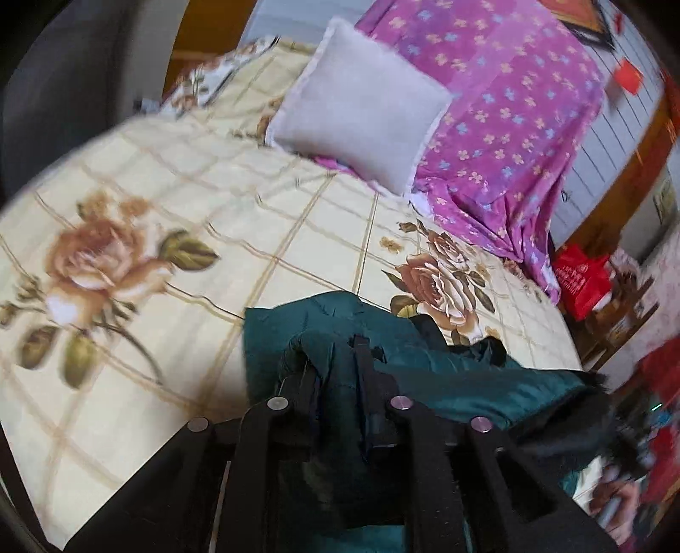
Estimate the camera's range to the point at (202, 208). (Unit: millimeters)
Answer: 312 millimeters
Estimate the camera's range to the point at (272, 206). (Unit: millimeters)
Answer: 372 millimeters
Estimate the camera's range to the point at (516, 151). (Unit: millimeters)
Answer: 677 millimeters
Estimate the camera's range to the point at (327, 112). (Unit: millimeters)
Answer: 509 millimeters
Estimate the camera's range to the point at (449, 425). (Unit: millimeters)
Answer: 69 millimeters
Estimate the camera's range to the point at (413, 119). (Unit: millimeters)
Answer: 558 millimeters
